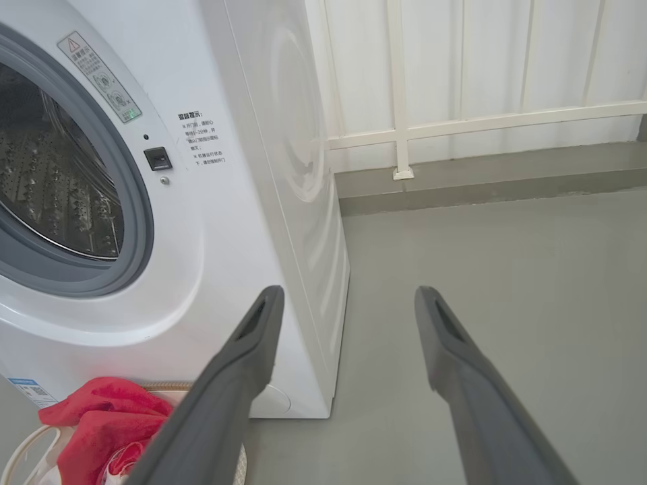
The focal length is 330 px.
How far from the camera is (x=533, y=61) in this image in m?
1.08

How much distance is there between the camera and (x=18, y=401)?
762 millimetres

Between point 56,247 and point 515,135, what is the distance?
144.1 cm

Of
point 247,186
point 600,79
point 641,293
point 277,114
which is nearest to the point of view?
point 247,186

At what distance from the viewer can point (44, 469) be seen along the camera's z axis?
0.46m

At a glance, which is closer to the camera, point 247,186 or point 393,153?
point 247,186

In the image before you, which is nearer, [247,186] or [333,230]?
[247,186]

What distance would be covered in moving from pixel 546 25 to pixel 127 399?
4.829 ft

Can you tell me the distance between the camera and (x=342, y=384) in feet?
2.06

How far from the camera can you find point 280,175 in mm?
415

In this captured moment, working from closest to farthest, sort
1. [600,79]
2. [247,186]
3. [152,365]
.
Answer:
[247,186], [152,365], [600,79]

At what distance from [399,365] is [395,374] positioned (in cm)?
2.3

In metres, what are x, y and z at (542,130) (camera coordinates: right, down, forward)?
(0.832, -0.428, 1.239)

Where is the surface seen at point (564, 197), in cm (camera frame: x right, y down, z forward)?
(82.8, -15.6, 109.9)

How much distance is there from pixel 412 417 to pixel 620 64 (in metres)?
1.33

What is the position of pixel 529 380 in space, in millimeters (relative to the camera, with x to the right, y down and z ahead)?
(370, 247, 553)

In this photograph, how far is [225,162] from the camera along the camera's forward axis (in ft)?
1.08

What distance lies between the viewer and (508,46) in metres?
1.07

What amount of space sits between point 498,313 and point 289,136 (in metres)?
0.58

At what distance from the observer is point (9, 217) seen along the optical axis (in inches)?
20.91

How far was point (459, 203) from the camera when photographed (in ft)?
3.89

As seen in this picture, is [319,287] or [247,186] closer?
[247,186]

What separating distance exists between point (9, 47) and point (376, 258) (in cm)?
85.6
